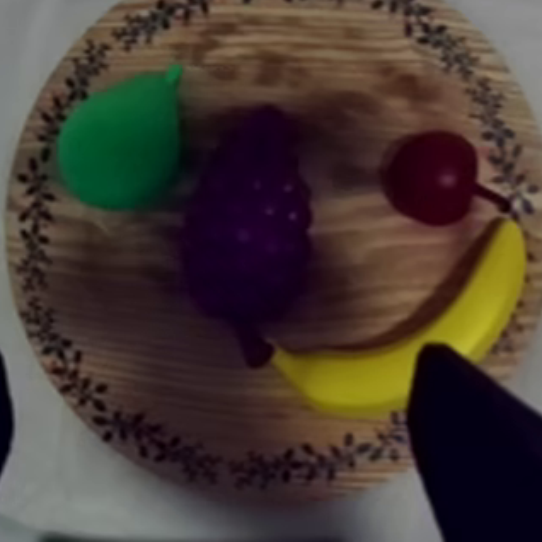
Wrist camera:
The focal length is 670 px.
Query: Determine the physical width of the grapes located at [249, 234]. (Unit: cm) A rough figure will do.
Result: 6
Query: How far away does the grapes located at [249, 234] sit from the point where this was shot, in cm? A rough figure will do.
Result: 31
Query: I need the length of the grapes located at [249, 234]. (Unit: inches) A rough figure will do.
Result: 5
